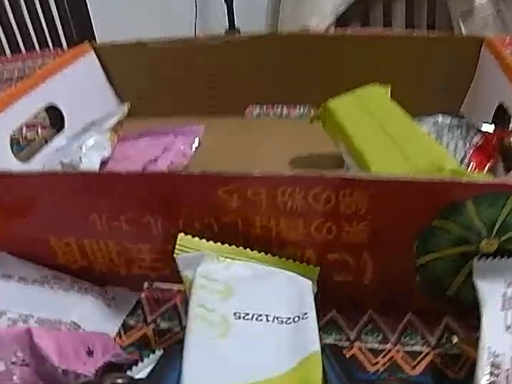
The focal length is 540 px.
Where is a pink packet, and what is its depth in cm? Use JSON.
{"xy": [153, 149], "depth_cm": 33.3}
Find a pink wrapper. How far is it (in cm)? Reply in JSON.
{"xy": [18, 358], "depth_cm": 15.0}
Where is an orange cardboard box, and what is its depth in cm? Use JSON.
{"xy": [270, 185], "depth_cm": 20.1}
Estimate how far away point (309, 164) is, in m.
0.350
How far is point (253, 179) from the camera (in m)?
0.200
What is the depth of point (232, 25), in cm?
179.4
